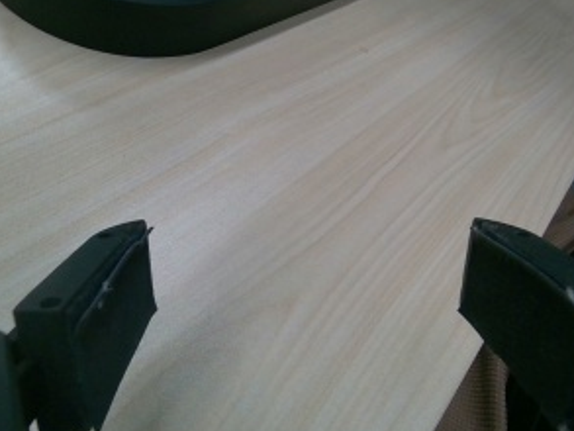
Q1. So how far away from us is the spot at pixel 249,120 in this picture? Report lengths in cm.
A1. approx. 20.9 cm

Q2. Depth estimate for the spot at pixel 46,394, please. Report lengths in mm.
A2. approx. 67 mm

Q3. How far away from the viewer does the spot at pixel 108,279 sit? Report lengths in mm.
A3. approx. 77 mm

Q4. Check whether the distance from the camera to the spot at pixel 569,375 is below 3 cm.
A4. nope

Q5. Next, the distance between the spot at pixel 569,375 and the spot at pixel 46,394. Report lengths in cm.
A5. approx. 8.5 cm

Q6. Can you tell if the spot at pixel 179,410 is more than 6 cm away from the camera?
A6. yep

